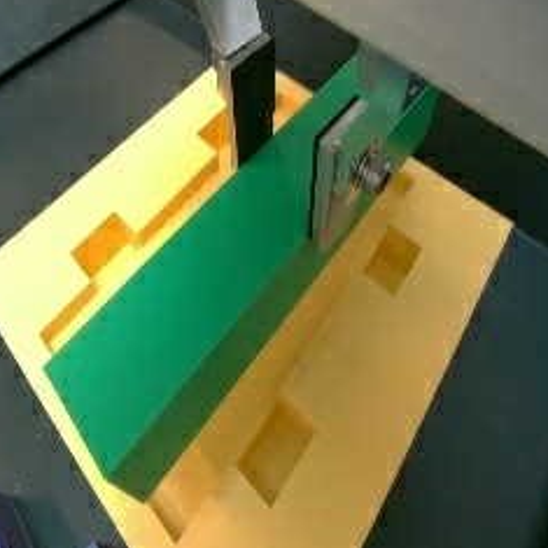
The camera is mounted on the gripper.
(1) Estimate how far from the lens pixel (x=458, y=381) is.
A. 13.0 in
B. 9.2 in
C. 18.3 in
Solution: B
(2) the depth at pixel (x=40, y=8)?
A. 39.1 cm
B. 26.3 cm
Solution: A
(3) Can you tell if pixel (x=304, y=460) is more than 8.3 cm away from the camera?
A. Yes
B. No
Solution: A
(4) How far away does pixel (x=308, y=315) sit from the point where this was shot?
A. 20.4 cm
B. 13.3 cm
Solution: A
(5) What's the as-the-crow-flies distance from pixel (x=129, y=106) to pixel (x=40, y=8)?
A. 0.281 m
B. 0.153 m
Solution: B
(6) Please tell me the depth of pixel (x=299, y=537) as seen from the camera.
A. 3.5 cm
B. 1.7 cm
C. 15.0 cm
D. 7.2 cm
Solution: C
